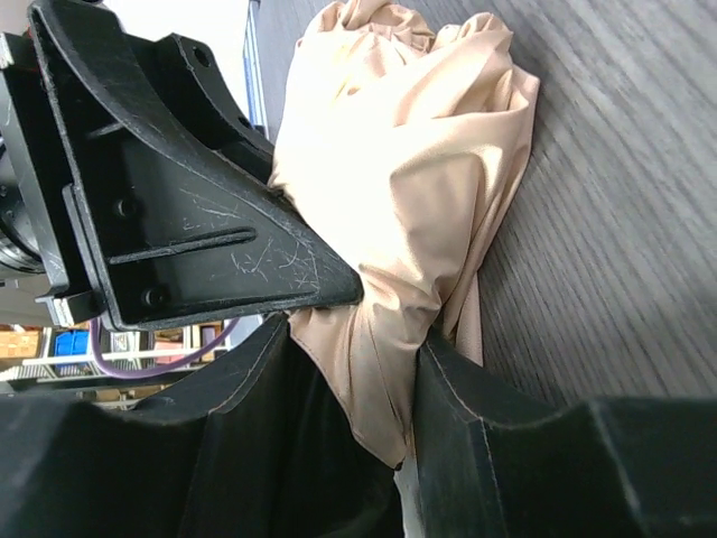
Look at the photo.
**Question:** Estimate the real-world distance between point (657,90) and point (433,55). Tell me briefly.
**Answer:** Around 4.8 centimetres, point to point.

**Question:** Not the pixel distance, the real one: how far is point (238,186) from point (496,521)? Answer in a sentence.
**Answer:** I get 10.0 centimetres.

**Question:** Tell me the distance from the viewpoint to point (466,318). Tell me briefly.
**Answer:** 12.6 centimetres from the camera.

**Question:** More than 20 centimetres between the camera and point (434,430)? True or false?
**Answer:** False

